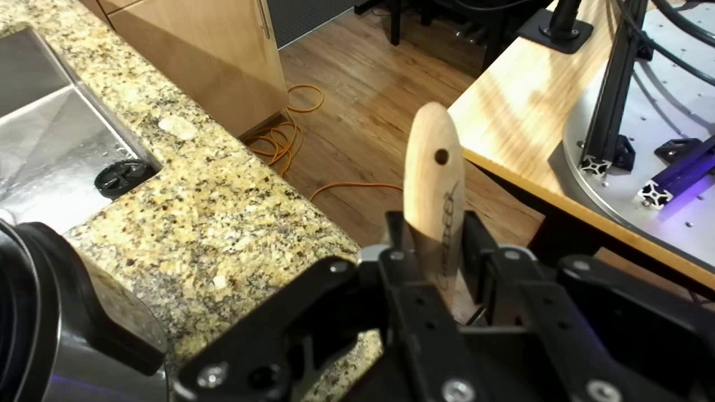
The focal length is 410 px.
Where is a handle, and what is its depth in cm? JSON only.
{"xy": [433, 196], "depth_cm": 14.7}
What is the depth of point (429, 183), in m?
0.147
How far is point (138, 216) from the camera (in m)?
0.475
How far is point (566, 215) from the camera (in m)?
0.446
